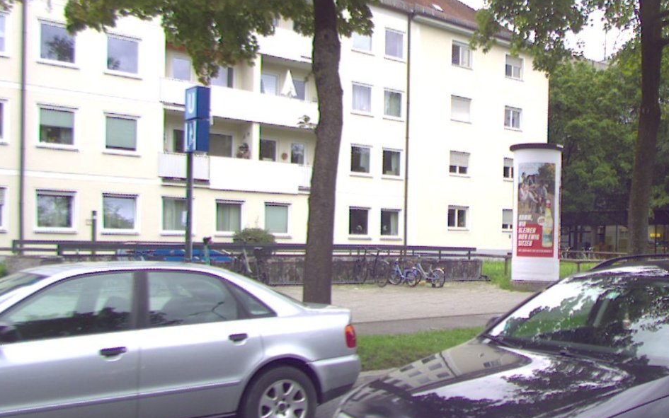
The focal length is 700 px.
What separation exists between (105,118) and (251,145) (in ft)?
19.4

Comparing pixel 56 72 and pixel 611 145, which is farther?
pixel 611 145

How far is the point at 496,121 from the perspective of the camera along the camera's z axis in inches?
1558

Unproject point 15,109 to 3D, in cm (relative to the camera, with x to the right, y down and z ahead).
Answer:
(-1088, -328, 2699)

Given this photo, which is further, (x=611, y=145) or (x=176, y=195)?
(x=611, y=145)

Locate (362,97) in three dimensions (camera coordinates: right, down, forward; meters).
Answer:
(1.50, -5.30, 35.29)

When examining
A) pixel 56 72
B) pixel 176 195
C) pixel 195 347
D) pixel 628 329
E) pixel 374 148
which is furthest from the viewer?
pixel 374 148

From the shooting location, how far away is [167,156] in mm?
29623

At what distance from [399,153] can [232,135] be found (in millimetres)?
8606

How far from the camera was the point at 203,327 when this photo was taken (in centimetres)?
528

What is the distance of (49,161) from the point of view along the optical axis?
90.3 ft

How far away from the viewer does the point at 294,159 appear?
119 feet

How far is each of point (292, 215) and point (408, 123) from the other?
8031 mm

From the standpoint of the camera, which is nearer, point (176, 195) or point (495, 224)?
point (176, 195)

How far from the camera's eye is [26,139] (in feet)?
89.1

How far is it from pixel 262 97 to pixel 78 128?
24.5 feet

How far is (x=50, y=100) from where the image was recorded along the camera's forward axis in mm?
27599

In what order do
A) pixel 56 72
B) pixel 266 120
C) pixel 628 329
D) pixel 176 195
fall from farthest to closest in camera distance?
pixel 266 120
pixel 176 195
pixel 56 72
pixel 628 329

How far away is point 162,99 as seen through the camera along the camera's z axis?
2963 centimetres

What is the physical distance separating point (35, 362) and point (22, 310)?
316 millimetres

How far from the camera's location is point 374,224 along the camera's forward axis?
3492 cm

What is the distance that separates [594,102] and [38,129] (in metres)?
33.0

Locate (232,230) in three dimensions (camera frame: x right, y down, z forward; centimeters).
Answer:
(-419, 90, 3129)
